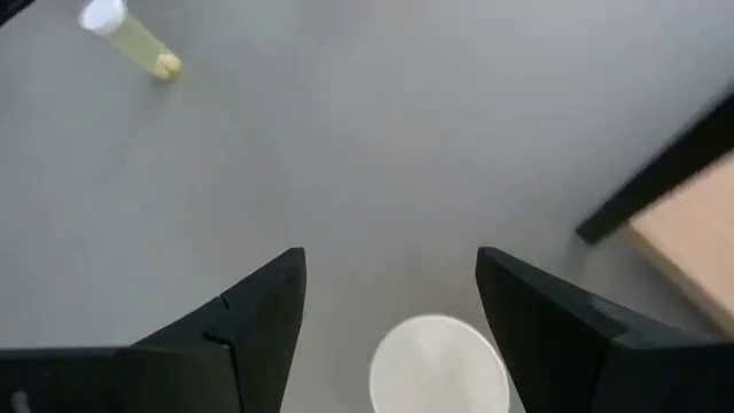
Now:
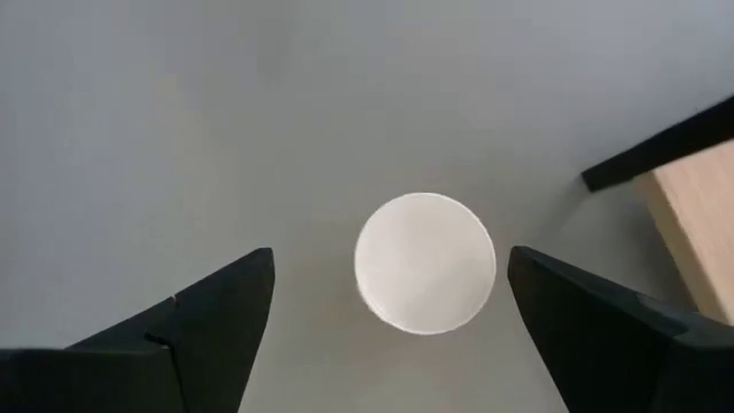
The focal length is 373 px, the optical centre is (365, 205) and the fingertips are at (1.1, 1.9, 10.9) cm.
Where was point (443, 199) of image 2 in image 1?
[444, 321]
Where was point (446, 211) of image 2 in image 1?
[448, 335]
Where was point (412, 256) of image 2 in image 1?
[425, 384]
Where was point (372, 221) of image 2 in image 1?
[378, 359]
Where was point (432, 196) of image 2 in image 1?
[433, 320]
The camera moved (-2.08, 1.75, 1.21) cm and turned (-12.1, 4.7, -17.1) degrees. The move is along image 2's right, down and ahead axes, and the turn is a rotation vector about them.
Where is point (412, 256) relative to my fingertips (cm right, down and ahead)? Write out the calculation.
Same point in image 1: (425, 384)
Lens distortion: small
Corrected for the turn = (425, 384) rotated by (12.1, -4.7, 17.1) degrees = (351, 300)
Disparity in x = 351 - 412 = -61 px
Pixels from centre = 351 - 365 = -14 px
Depth = (focal length · move right - pixels from centre · move ahead) / disparity = (373 · (-2.08) - (-14) · 1.21) / (-61) = (-775.84 - (-16.94)) / (-61) = -758.9 / (-61) = 12.4 cm
Right of the camera = (x - centre x) · depth / focal length = (412 - 365) · 12.4 / 373 = 1.6 cm
Down from the camera = (y - centre y) · depth / focal length = (256 - 205) · 12.4 / 373 = 1.7 cm
Offset = (right, down, depth) - fingertips = (1.6, 1.7, 12.4) - (1.1, 1.9, 10.9) = (0.5, -0.2, 1.5) cm
Is that point where the fingertips would close? maybe
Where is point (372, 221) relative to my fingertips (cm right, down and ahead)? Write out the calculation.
Same point in image 1: (378, 359)
Lens distortion: small
Corrected for the turn = (378, 359) rotated by (12.1, -4.7, 17.1) degrees = (316, 267)
Disparity in x = 316 - 372 = -56 px
Pixels from centre = 316 - 365 = -49 px
Depth = (focal length · move right - pixels from centre · move ahead) / disparity = (373 · (-2.08) - (-49) · 1.21) / (-56) = (-775.84 - (-59.29)) / (-56) = -716.55 / (-56) = 12.8 cm
Right of the camera = (x - centre x) · depth / focal length = (372 - 365) · 12.8 / 373 = 0.2 cm
Down from the camera = (y - centre y) · depth / focal length = (221 - 205) · 12.8 / 373 = 0.5 cm
Offset = (right, down, depth) - fingertips = (0.2, 0.5, 12.8) - (1.1, 1.9, 10.9) = (-0.9, -1.4, 1.9) cm
Is that point where the fingertips would close? no
